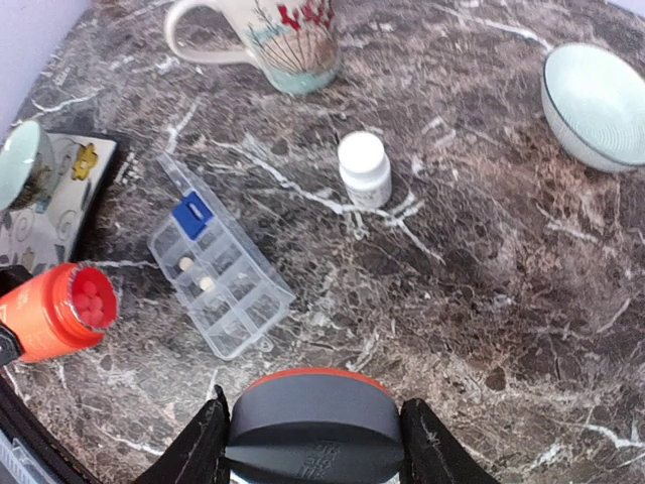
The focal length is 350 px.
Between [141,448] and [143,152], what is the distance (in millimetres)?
292

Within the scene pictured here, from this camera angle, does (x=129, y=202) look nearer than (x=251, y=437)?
No

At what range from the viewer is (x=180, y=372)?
0.840ft

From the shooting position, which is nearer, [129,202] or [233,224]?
[233,224]

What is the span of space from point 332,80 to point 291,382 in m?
0.281

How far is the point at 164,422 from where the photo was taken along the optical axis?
0.247m

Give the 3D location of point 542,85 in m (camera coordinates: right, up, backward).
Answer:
(0.166, 0.114, -0.193)

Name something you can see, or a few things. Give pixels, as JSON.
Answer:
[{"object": "clear organiser box", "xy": [221, 287]}]

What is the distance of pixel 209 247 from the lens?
27.3 centimetres

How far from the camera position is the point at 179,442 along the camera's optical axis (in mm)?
68

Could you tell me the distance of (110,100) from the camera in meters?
0.372

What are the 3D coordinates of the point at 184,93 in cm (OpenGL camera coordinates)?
(-14.0, 16.3, -33.6)

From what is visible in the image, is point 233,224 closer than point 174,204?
Yes

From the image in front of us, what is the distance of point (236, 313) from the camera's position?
25.6 centimetres

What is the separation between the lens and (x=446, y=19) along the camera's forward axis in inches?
11.32

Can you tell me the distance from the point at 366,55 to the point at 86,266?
0.959 ft

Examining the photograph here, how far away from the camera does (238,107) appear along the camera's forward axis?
1.021 ft

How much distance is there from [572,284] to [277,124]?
277mm
